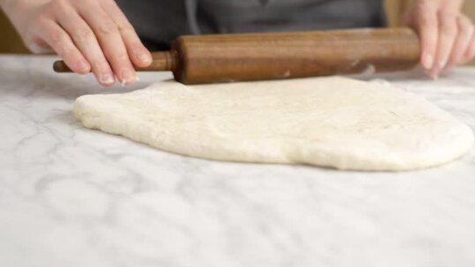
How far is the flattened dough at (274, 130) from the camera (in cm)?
73.4
